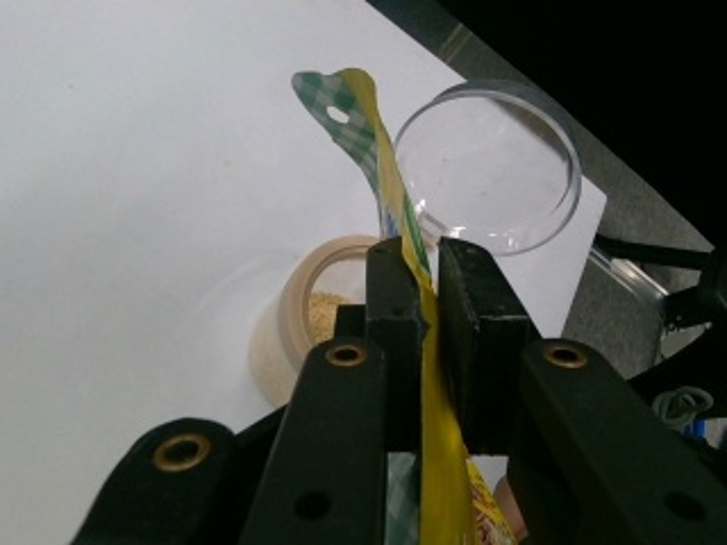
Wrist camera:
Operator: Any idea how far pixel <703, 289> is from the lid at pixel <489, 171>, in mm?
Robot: 253
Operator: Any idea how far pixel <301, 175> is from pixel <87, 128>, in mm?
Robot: 133
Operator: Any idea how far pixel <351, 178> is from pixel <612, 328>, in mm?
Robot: 1233
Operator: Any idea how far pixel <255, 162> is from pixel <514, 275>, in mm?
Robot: 212
